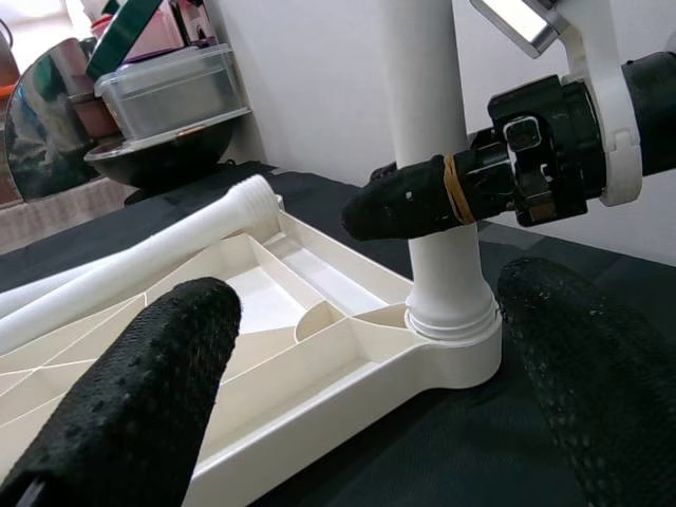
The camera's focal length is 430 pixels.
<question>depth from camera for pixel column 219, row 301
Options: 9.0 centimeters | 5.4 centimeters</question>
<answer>9.0 centimeters</answer>
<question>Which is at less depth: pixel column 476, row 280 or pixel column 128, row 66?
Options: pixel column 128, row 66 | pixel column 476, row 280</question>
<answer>pixel column 476, row 280</answer>
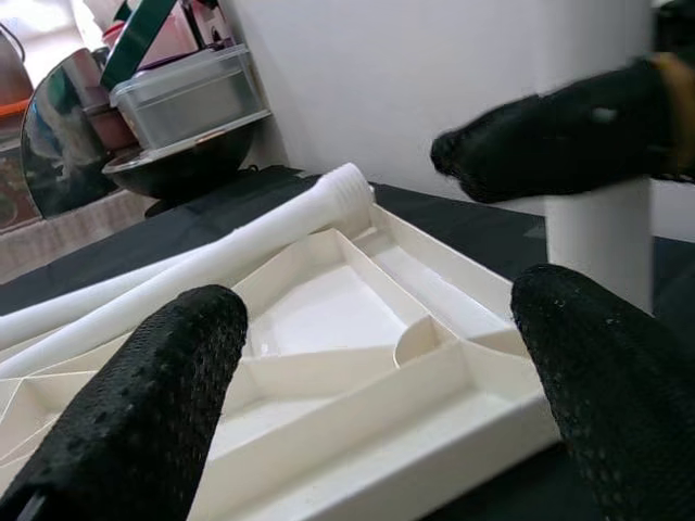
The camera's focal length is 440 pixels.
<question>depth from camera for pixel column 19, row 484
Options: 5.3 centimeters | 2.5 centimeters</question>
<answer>5.3 centimeters</answer>
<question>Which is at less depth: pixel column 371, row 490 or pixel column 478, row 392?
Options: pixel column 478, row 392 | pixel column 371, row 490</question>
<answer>pixel column 371, row 490</answer>
